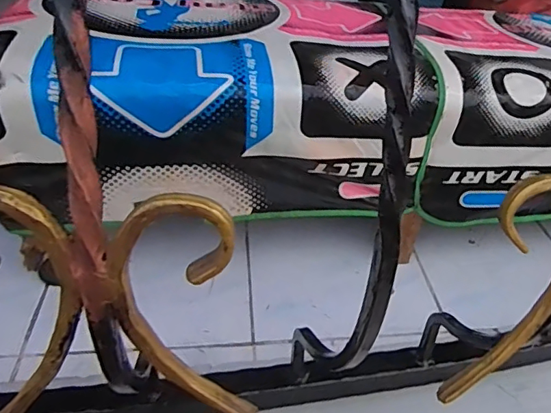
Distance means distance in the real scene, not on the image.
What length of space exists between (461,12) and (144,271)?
2.573 ft

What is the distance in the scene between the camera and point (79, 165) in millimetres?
210

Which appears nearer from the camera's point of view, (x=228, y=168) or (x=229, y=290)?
(x=228, y=168)

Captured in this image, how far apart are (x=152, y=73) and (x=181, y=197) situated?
0.469 meters

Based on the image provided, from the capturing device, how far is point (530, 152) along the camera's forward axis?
0.752 m

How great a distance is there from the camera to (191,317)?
0.780 meters

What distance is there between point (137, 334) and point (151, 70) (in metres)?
0.466

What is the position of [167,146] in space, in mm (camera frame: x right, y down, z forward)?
(-136, -78, 677)

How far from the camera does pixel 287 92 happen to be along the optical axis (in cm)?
65.4

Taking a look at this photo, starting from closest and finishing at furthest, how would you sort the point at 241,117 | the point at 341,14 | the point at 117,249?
1. the point at 117,249
2. the point at 241,117
3. the point at 341,14

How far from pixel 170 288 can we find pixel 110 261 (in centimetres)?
60.1

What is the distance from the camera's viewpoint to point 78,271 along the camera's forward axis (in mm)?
229

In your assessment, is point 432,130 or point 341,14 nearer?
point 432,130

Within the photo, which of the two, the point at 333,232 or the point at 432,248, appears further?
the point at 432,248

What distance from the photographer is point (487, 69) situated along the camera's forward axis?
72.6 centimetres

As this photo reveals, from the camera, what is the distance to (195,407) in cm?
48.7

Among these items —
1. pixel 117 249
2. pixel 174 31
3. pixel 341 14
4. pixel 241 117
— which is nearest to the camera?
pixel 117 249

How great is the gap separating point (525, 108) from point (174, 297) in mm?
593

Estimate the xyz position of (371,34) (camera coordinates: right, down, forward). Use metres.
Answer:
(0.159, -0.283, 0.820)

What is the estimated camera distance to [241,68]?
2.166ft

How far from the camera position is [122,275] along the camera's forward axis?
0.229m

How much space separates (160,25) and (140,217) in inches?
24.72

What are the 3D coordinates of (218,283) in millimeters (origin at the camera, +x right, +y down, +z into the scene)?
(-87, 121, 829)
